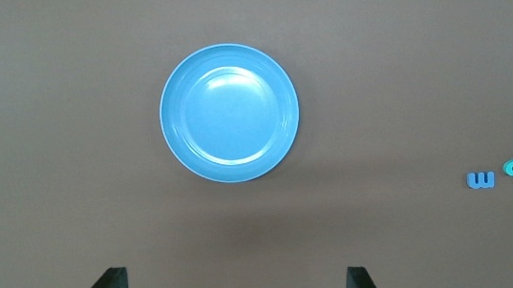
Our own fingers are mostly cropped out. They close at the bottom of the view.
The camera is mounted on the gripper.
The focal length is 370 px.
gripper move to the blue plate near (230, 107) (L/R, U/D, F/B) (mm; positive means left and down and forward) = (36, -71, 385)
